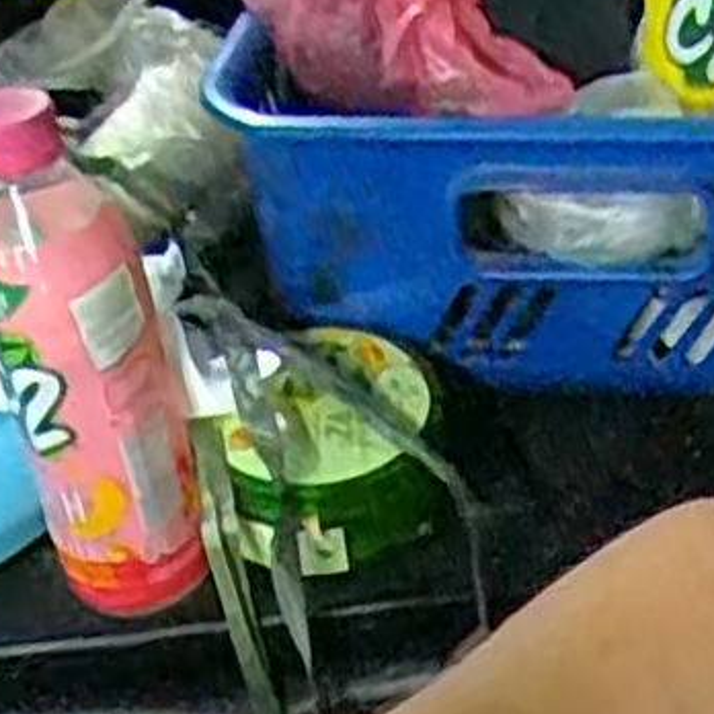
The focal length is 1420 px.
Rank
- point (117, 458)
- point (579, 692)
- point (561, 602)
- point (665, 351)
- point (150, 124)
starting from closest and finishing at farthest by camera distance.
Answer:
point (579, 692) → point (561, 602) → point (117, 458) → point (665, 351) → point (150, 124)

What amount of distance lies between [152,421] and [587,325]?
0.19m

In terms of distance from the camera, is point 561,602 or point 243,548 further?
point 243,548

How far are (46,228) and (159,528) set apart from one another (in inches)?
4.96

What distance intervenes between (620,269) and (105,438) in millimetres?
212

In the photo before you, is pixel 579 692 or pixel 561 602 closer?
pixel 579 692

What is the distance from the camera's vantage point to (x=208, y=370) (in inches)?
24.10

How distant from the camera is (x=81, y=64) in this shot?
2.412ft

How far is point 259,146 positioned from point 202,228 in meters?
0.15

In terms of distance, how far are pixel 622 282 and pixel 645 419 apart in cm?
7.6

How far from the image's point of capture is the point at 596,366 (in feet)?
2.01

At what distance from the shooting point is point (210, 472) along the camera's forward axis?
1.825ft

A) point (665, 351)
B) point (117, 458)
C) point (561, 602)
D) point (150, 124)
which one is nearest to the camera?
point (561, 602)

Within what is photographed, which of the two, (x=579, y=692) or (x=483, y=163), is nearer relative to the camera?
(x=579, y=692)

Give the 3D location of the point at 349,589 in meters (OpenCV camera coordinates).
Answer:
(-0.003, 0.095, 0.572)

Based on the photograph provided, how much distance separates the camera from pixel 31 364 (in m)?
0.50

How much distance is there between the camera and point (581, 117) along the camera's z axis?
566 millimetres

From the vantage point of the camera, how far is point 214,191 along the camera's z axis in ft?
2.33

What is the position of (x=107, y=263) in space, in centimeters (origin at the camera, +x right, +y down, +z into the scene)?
(-8.6, -3.2, 50.2)

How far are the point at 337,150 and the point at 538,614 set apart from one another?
0.26 meters

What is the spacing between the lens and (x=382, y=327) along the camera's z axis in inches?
24.52

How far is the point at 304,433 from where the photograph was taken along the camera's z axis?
567 millimetres

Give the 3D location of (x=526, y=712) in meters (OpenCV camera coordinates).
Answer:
(0.039, 0.081, 0.318)
